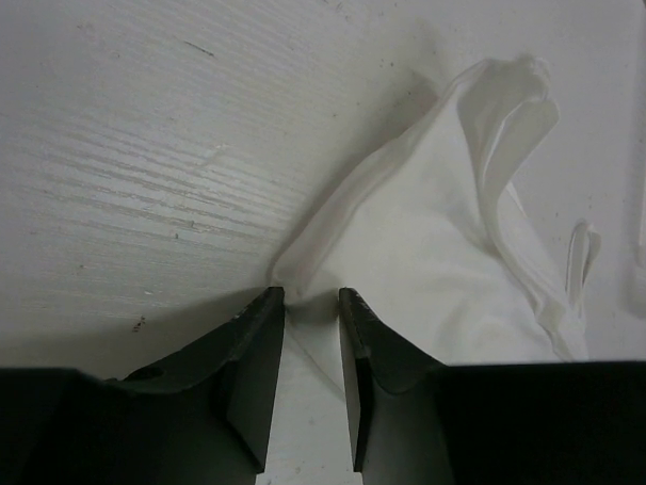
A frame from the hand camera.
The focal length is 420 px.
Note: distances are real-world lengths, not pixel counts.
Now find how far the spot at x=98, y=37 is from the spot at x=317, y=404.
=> 0.145 metres.
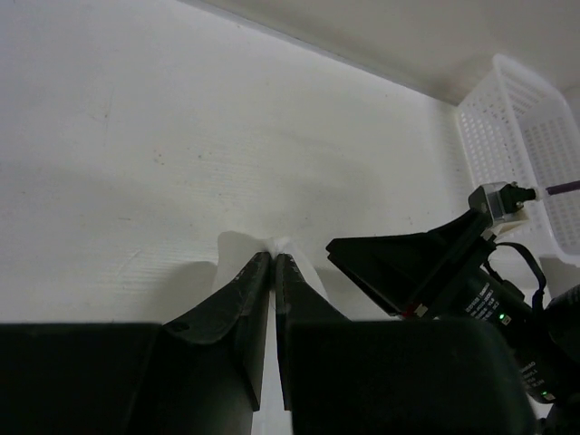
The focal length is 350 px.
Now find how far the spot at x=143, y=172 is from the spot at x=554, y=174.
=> 0.735 metres.
